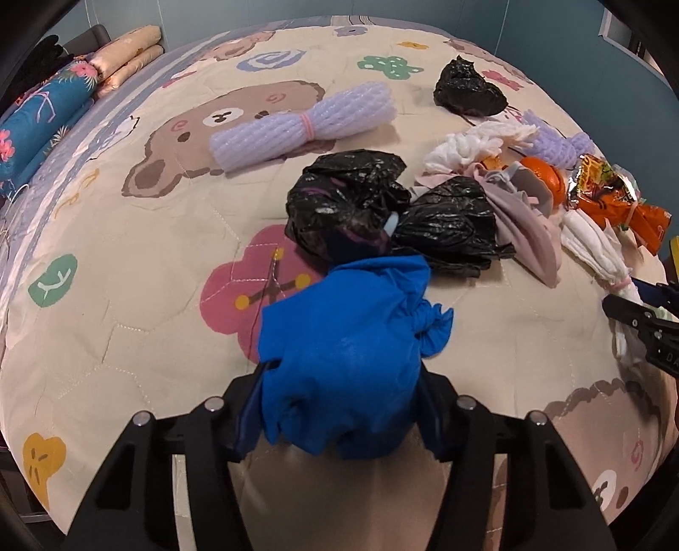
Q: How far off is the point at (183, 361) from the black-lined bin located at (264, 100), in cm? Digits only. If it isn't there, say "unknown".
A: unknown
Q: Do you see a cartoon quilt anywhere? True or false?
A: true
